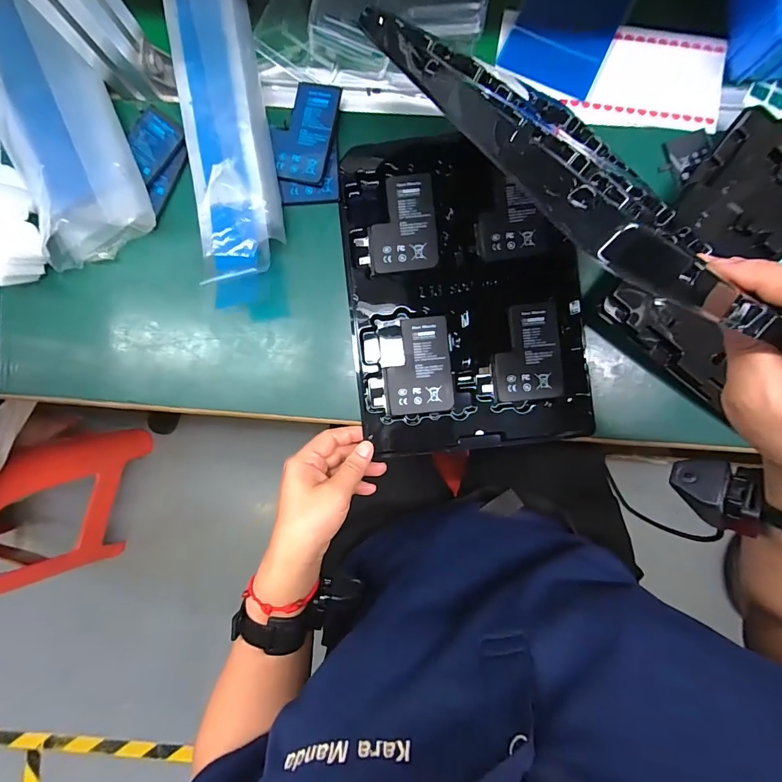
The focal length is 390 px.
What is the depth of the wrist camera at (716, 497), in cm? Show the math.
Edges: (669, 483), (762, 483)
True size ~ 6.2 cm
Size in the image = 762 - 669 = 93 px
Depth = focal length * true size / size in the image = 390 * 6.2 / 93 = 26.0 cm
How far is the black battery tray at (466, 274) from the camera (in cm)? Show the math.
Edges: (449, 133), (484, 448)
True size ~ 29.6 cm
Size in the image = sqrt((484 - 449)**2 + (448 - 133)**2) = 317 px
Depth = focal length * true size / size in the image = 390 * 29.6 / 317 = 36.4 cm
